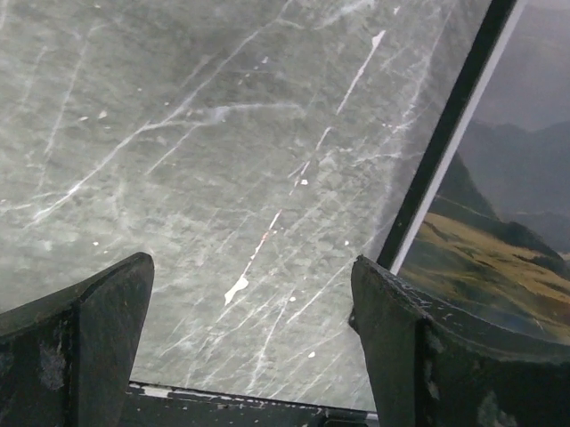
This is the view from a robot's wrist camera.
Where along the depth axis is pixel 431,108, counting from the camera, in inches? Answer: 19.1 inches
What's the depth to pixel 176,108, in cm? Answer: 30.5 centimetres
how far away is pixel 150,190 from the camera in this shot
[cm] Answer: 31.4 centimetres
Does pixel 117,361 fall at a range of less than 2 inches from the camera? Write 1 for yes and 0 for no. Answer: 0
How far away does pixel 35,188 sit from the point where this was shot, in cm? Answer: 26.5 centimetres
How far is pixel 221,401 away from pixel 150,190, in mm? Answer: 273 millimetres
